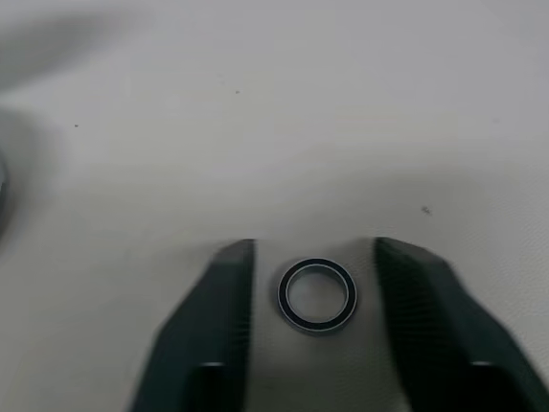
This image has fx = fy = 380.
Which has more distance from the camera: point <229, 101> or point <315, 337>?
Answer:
point <229, 101>
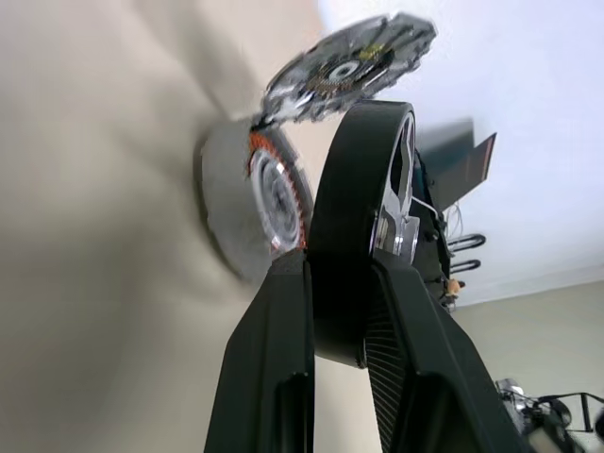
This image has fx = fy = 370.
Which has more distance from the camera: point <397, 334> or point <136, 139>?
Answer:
point <136, 139>
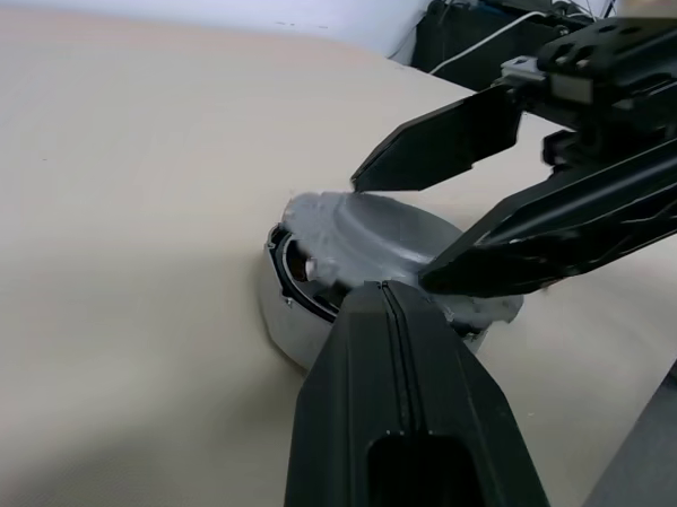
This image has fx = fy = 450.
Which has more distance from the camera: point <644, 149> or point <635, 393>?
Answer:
point <635, 393>
